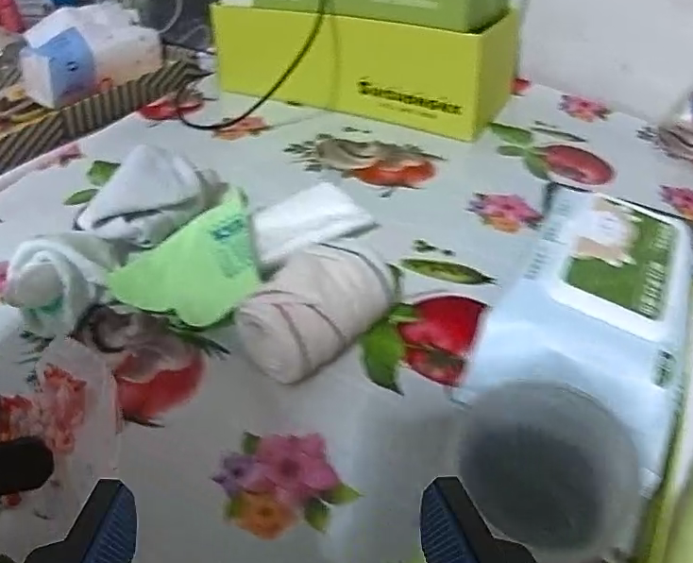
the point at x=281, y=190 depth from viewpoint	39.0 centimetres
shallower of the point at x=189, y=36 and the point at x=152, y=185	the point at x=152, y=185
z offset the point at x=227, y=130 from the point at x=98, y=250	16.7 centimetres
lens-to-point at x=215, y=306 distance	27.6 centimetres
the point at x=232, y=348 observed depth	27.6 centimetres
the point at x=281, y=190 / the point at x=98, y=250 distance	13.7 centimetres
